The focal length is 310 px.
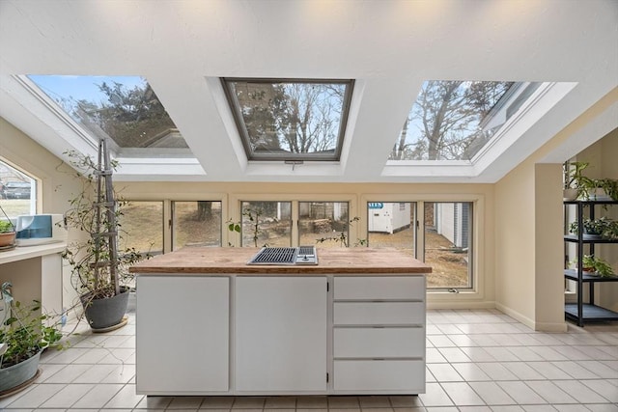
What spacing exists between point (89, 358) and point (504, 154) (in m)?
4.14

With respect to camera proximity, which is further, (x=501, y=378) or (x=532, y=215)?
(x=532, y=215)

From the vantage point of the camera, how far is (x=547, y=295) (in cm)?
311

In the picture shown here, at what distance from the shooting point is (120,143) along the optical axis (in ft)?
10.5

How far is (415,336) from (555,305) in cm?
213

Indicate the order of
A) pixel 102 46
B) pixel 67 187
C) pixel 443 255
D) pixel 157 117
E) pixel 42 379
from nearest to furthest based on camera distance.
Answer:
pixel 102 46
pixel 42 379
pixel 157 117
pixel 67 187
pixel 443 255

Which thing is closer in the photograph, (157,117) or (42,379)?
(42,379)

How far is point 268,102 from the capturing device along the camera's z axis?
2.68 metres

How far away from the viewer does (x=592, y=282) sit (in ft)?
10.8

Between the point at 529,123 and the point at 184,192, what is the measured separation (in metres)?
3.53

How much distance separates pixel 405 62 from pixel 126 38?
167 centimetres

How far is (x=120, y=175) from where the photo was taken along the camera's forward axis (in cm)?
340

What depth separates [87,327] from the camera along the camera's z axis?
10.5 feet

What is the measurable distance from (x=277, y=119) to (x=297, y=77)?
30.8 inches

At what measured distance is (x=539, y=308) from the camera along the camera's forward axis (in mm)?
3119

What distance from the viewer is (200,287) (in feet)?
6.35

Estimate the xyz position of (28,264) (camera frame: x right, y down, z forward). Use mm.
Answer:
(-2342, 492, 2600)

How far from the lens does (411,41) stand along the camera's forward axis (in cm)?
183

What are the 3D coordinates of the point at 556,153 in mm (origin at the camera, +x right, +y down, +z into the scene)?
(2310, -486, 2904)

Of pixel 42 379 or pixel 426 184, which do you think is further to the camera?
pixel 426 184

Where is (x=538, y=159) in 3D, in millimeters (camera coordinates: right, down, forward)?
(2231, -451, 3029)

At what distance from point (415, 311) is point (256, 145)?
219 centimetres

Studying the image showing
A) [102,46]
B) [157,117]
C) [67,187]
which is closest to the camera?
[102,46]
